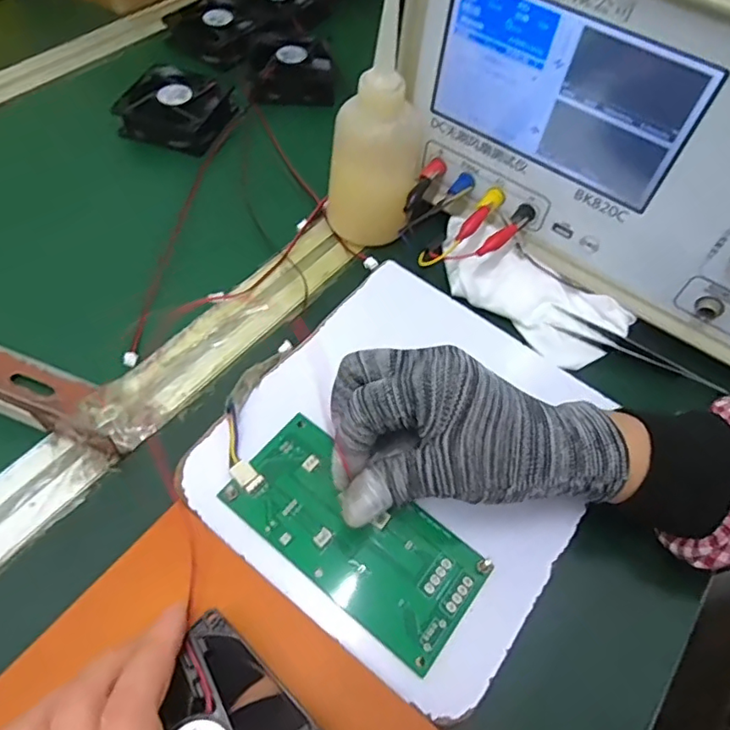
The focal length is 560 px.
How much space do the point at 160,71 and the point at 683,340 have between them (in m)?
0.48

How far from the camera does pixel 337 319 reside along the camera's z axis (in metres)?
0.37

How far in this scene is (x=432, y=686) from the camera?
262 millimetres

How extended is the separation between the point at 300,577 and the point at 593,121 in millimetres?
306

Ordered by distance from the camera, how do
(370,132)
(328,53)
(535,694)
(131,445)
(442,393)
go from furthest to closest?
(328,53)
(370,132)
(131,445)
(535,694)
(442,393)

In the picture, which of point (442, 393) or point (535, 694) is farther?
point (535, 694)

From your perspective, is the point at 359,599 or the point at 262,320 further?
the point at 262,320

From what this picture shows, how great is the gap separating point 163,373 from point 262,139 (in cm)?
24.6

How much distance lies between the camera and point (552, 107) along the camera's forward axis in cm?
33.9

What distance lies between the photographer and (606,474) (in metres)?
0.27

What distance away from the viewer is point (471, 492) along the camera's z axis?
0.26 meters

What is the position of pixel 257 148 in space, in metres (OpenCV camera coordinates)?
(-0.094, -0.187, 0.484)

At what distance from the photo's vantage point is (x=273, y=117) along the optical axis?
0.51 metres

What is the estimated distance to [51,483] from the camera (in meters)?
0.31

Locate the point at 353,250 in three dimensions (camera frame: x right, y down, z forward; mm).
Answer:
(-9, -87, 422)

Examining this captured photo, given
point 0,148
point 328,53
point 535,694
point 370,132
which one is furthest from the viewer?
point 328,53

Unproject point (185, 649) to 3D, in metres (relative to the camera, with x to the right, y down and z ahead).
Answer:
(-0.074, 0.118, 0.231)

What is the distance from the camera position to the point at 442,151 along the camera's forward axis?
409 mm

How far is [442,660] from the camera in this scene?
0.885ft

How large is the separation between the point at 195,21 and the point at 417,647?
57.5cm

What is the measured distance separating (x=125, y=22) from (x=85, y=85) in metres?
0.11

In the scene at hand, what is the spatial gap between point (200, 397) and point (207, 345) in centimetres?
4.0

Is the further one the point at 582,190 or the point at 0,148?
the point at 0,148
